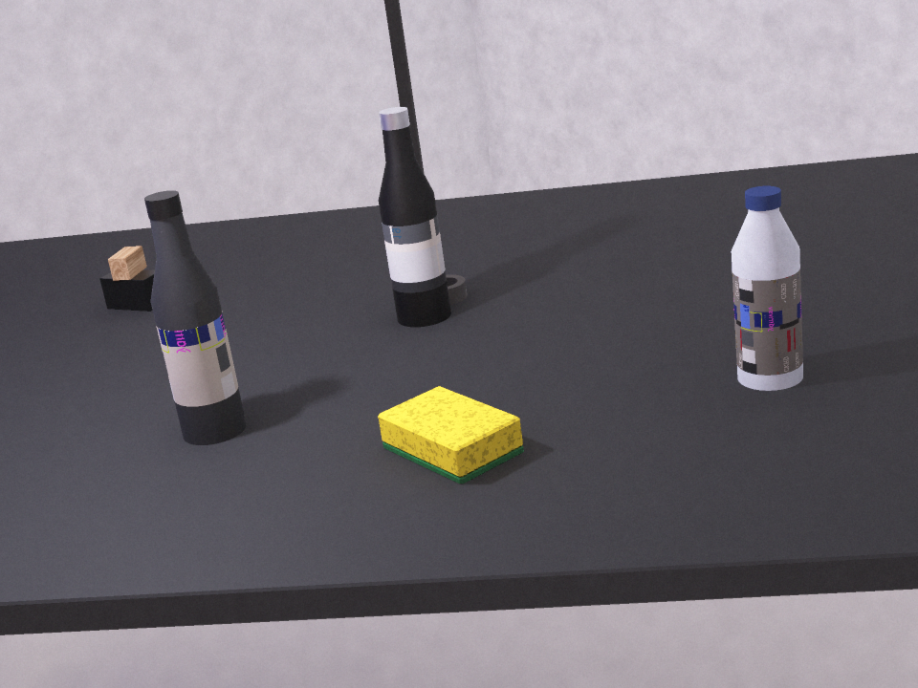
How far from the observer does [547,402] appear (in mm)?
1166

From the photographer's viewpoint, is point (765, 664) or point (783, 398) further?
point (765, 664)

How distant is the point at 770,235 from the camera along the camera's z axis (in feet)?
3.553

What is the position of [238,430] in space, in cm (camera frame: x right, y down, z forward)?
(-20.5, 8.1, 118.8)

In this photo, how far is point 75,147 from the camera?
3306 mm

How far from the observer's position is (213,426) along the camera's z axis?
1171 millimetres

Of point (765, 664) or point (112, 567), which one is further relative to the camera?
point (765, 664)

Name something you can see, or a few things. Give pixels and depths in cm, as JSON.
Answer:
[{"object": "block", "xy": [129, 291], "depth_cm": 154.4}, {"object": "sponge", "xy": [451, 434], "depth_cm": 105.7}]

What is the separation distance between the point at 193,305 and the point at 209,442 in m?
0.135

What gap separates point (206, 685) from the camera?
2325 mm

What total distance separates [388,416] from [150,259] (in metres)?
0.753

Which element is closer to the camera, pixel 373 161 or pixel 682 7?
pixel 682 7

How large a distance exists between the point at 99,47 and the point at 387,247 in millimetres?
2218

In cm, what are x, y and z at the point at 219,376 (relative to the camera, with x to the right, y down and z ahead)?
(-21.8, 3.0, 116.0)

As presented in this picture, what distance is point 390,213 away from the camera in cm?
133.7

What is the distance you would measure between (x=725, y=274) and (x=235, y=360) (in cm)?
54.2

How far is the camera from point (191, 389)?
115.5 centimetres

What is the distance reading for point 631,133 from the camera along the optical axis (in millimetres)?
3855
